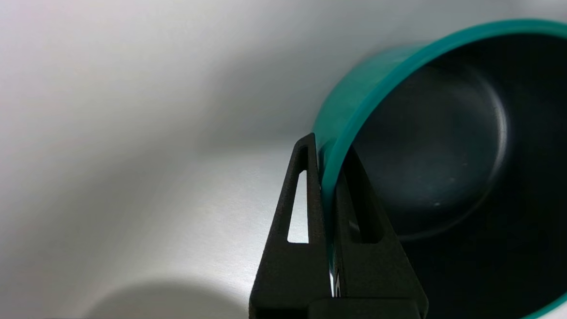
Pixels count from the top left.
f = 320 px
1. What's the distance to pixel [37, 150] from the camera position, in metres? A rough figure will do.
~0.15 metres
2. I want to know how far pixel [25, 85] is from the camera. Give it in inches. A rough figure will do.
~6 inches
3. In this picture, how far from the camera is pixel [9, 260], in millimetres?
~160 millimetres
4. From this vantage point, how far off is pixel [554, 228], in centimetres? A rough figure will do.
~11 centimetres
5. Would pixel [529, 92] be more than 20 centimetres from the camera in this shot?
no
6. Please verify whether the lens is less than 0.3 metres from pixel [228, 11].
yes
